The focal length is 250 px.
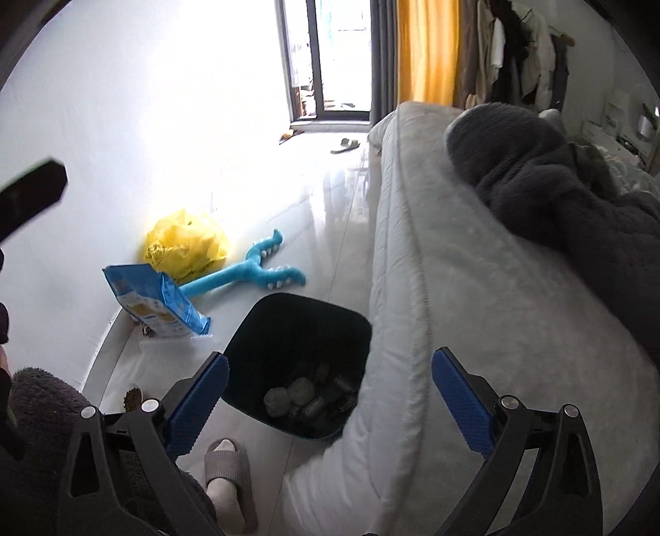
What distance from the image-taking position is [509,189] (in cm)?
26.1

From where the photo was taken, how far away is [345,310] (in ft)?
1.355

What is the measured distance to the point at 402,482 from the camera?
0.129 metres

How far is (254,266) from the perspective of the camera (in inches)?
32.58

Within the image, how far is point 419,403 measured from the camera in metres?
0.167

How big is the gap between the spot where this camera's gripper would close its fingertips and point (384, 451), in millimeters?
112

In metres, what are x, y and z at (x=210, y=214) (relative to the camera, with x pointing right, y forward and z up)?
(-0.603, 1.164, 0.327)

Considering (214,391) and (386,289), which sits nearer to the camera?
(214,391)

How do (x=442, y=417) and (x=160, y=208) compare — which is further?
(x=160, y=208)

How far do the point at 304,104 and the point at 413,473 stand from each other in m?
2.515

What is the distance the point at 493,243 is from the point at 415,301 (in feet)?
0.462

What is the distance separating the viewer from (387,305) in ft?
0.965

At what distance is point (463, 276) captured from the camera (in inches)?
9.42

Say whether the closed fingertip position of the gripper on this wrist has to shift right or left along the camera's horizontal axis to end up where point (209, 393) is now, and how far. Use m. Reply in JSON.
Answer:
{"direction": "left", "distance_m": 0.049}

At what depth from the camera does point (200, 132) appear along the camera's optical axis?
94.8cm

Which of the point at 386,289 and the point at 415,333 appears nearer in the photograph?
the point at 415,333

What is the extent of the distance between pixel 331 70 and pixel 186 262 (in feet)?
6.455

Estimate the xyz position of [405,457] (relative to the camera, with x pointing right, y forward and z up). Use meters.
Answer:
(0.054, 0.141, -0.127)

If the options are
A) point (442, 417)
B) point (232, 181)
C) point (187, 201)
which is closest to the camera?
point (442, 417)

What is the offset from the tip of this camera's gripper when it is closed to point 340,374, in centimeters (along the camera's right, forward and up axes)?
(2.6, 45.0, -19.6)

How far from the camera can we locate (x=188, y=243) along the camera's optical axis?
31.41 inches

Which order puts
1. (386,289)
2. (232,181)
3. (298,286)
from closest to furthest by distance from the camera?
1. (386,289)
2. (298,286)
3. (232,181)

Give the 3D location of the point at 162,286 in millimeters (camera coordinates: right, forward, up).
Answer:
(-401, 514, -19)

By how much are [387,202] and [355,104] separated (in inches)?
77.15

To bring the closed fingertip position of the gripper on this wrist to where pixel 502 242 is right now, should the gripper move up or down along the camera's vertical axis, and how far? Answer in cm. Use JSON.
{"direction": "up", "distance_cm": 8.2}

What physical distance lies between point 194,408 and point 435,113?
1.052 m

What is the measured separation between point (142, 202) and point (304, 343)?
2.604 ft
